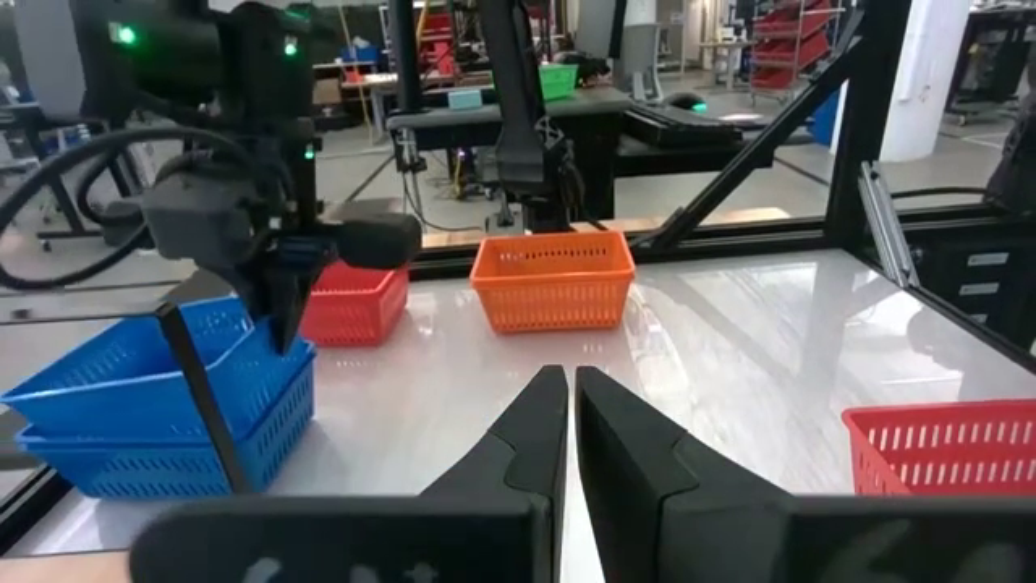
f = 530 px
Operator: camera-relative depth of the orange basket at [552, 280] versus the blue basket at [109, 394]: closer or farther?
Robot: farther
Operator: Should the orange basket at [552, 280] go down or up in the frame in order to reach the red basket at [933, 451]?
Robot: down
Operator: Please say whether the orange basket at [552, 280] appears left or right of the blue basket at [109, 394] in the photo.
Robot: right
